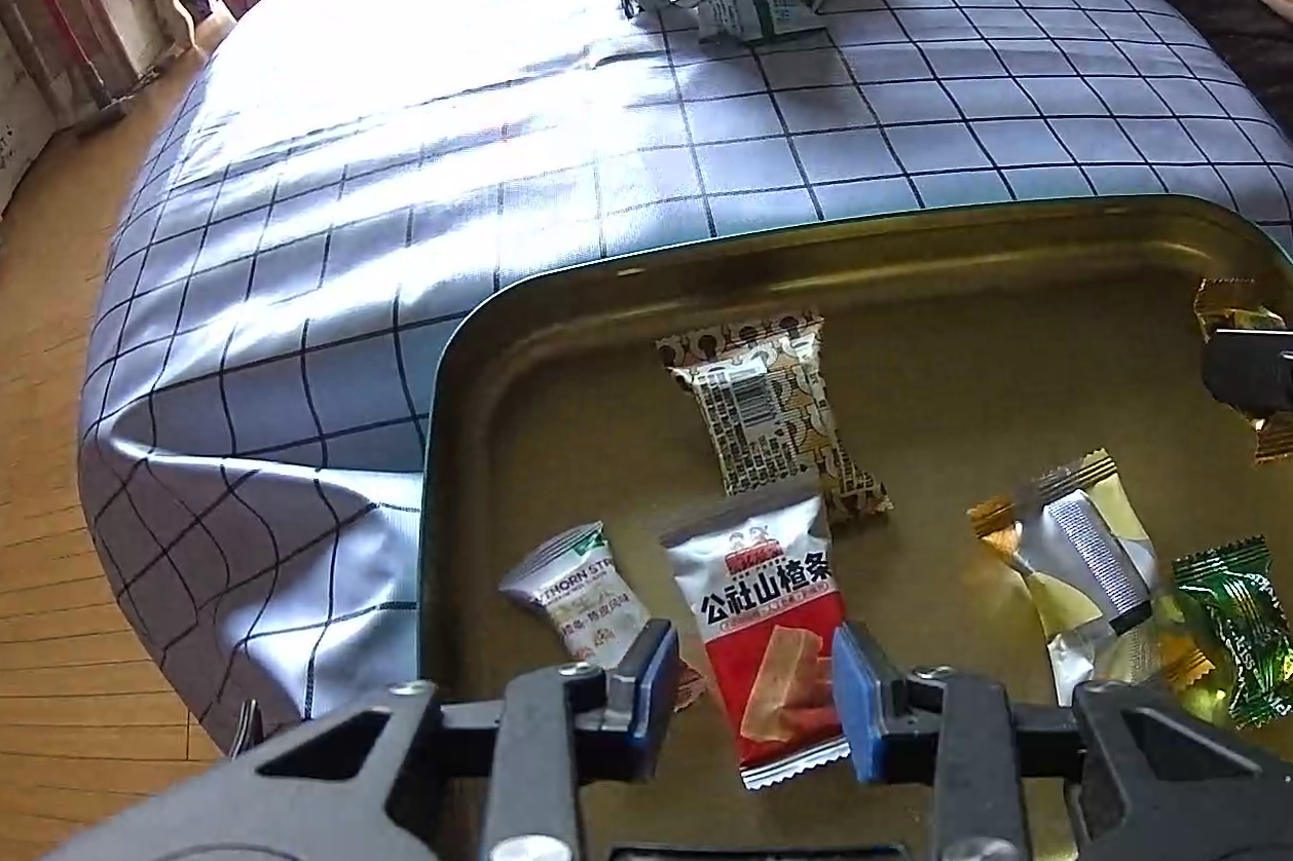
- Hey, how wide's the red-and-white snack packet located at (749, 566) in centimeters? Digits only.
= 3.8
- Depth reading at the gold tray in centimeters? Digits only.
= 25.9
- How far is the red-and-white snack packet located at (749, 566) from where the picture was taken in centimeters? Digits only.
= 20.7
